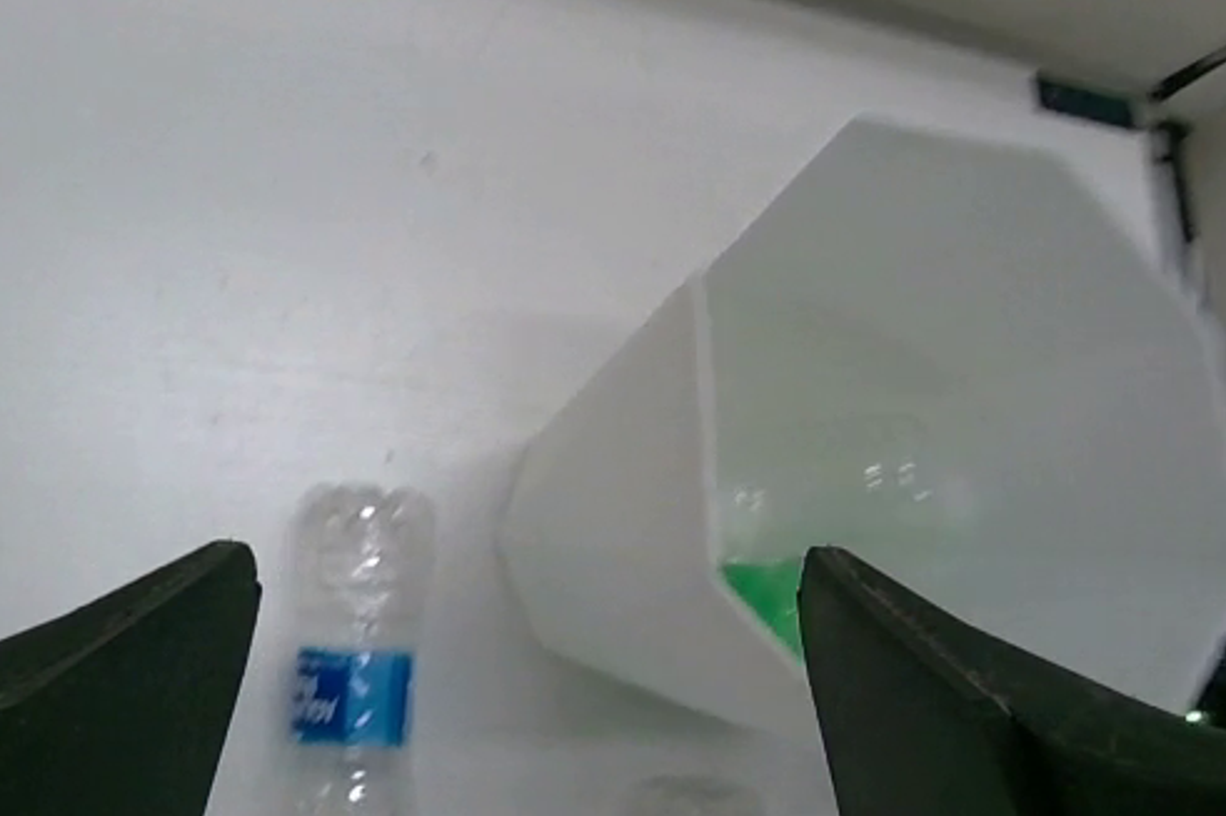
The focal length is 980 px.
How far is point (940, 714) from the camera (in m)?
0.094
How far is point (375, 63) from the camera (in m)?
0.569
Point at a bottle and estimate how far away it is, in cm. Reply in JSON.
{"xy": [363, 577], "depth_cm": 51.0}
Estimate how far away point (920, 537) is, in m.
0.466
